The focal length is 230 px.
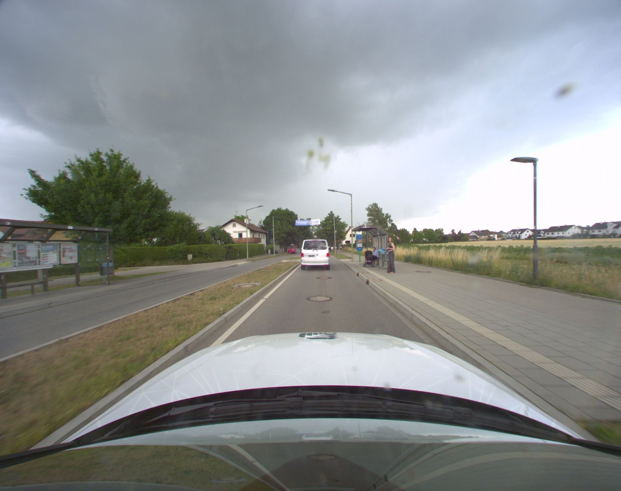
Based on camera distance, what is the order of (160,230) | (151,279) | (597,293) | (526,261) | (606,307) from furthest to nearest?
(526,261), (160,230), (151,279), (597,293), (606,307)

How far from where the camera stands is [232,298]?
6605mm

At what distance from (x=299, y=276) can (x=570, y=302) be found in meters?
9.36

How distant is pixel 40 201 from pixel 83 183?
186cm

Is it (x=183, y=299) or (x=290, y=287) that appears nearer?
(x=183, y=299)

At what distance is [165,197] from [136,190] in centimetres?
152

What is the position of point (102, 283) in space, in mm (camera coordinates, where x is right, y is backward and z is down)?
(-10327, -11289, 1868)

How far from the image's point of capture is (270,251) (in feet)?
171

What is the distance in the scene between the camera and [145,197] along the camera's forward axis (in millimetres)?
12517

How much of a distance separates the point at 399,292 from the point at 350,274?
552cm

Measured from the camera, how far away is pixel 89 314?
588 centimetres

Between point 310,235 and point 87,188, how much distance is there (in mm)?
60752

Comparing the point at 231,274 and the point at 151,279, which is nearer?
the point at 151,279

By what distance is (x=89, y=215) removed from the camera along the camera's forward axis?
11.2 m

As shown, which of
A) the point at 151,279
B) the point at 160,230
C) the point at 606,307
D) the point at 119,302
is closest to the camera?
the point at 606,307

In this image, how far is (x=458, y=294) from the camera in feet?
20.7

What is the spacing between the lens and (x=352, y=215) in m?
20.7

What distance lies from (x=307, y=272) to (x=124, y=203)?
10669 mm

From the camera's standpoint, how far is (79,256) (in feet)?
34.9

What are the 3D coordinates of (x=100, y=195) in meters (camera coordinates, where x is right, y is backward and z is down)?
(-10.47, -11.35, -2.33)

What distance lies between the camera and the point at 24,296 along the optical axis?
869cm

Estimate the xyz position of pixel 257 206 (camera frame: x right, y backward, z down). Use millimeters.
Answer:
(-6949, -28275, -4529)

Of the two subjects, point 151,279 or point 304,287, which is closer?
point 304,287
